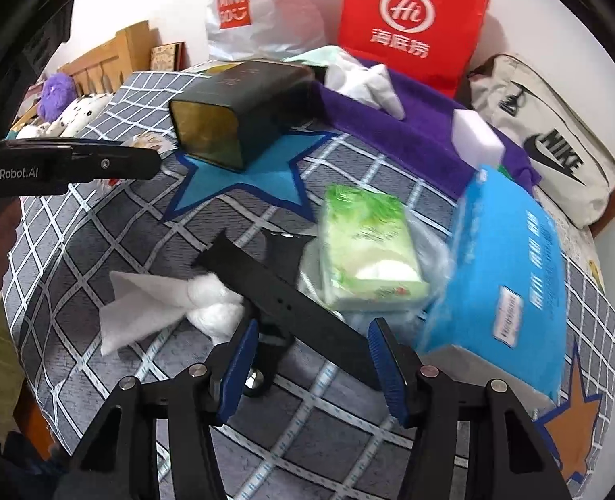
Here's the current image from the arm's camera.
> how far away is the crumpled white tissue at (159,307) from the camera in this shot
The crumpled white tissue at (159,307) sits about 114 mm away.
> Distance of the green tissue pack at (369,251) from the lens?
I'd say 127 mm.
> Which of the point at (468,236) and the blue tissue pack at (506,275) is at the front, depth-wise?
Closer: the blue tissue pack at (506,275)
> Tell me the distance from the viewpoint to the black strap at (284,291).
127 mm.
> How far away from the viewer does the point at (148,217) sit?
I'd say 158 mm.
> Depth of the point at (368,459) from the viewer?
92 mm or so.
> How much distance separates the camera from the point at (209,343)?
About 118 mm.
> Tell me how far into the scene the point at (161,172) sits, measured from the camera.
187 mm from the camera.
